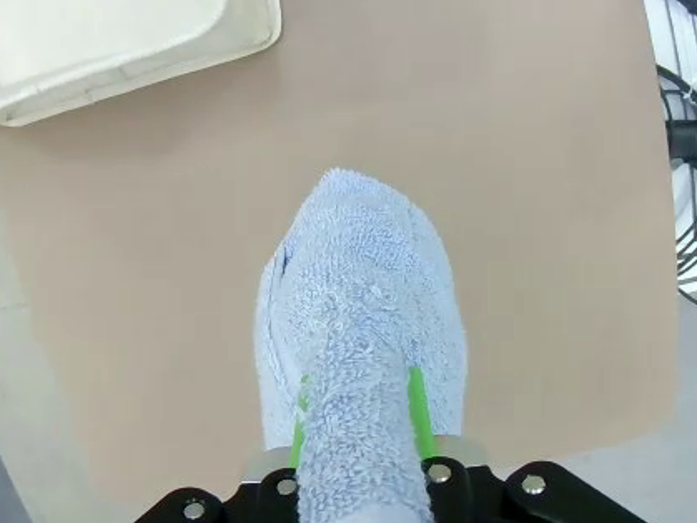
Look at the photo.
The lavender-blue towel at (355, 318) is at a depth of 0.15 metres.
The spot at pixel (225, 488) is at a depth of 0.57 metres.
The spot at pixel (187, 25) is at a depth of 0.44 metres.
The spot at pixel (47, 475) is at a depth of 1.69 metres.
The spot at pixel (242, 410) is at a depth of 0.54 metres.
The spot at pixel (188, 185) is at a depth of 0.49 metres.
